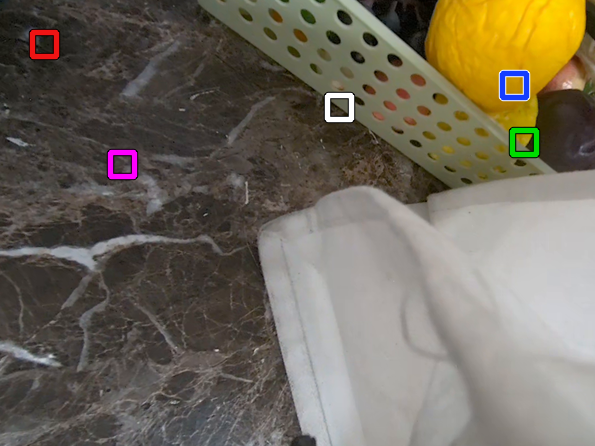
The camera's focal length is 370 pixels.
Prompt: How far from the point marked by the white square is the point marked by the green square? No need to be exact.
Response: 12cm

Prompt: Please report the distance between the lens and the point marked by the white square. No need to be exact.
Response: 25cm

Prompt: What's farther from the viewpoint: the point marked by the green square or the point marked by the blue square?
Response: the point marked by the green square

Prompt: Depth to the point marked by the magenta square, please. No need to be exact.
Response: 21cm

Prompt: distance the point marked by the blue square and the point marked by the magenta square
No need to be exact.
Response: 20cm

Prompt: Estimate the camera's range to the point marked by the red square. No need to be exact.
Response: 21cm

